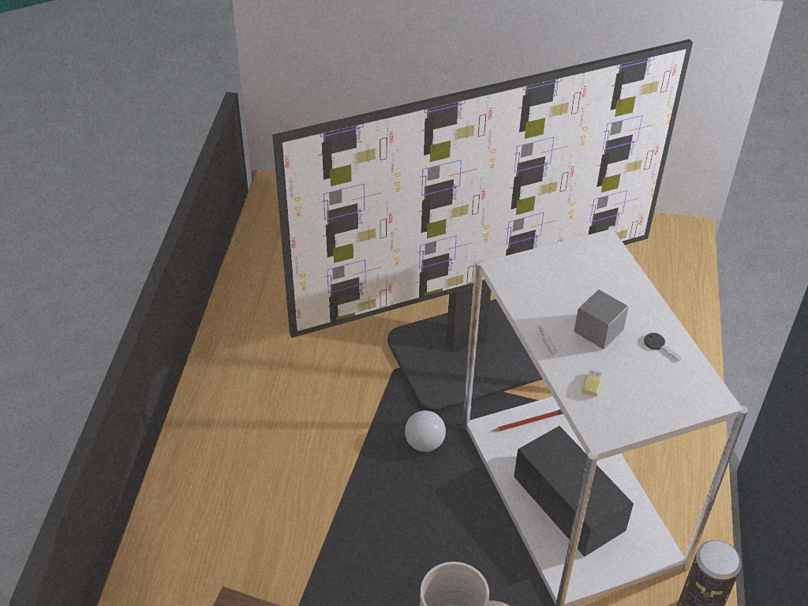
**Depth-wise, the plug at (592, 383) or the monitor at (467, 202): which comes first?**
The plug

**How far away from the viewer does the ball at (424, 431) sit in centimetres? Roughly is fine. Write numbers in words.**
One hundred fifty-eight centimetres

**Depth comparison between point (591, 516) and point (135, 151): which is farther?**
Point (135, 151)

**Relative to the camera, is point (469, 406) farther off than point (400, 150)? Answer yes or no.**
Yes

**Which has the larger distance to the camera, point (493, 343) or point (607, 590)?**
Point (493, 343)

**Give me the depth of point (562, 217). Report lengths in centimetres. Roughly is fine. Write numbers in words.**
One hundred sixty centimetres

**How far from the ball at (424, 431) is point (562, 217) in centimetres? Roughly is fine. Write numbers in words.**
Thirty-five centimetres

